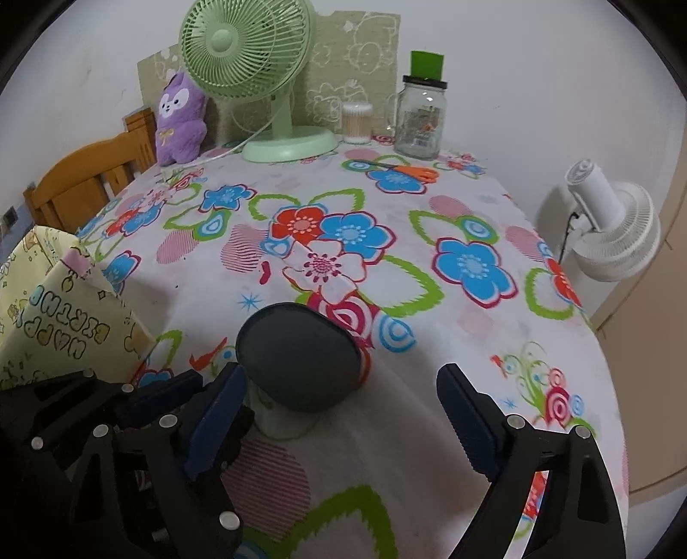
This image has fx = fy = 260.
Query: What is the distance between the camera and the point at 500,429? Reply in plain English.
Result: 6.4 cm or so.
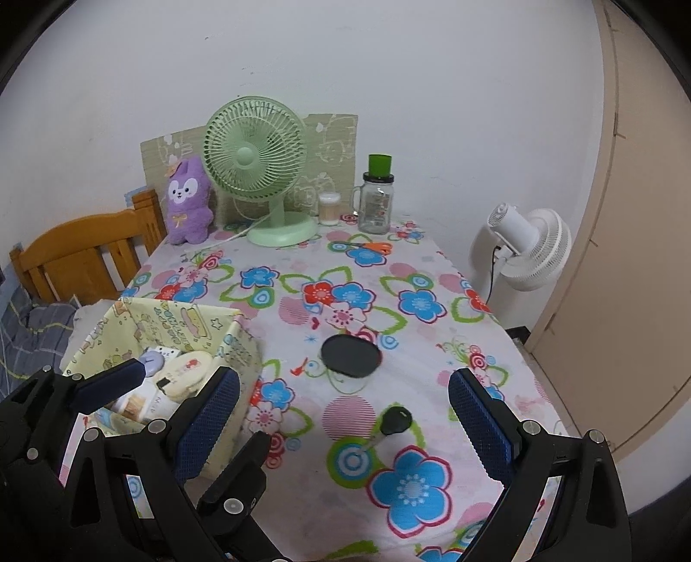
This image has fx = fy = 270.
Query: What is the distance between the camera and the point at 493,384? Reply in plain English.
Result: 29.3 cm or so.
